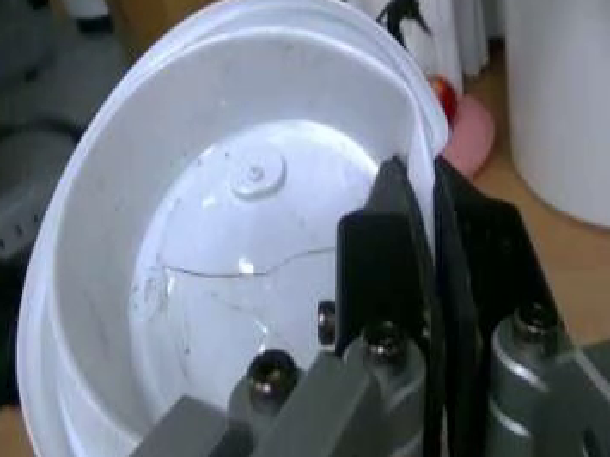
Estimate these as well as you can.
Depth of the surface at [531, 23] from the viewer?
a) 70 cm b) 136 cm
a
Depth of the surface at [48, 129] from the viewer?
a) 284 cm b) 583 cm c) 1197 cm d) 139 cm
d
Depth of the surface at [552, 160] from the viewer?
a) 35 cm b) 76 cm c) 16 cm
b
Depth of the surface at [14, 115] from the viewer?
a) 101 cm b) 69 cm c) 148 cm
c
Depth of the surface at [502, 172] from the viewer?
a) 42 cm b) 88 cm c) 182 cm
b
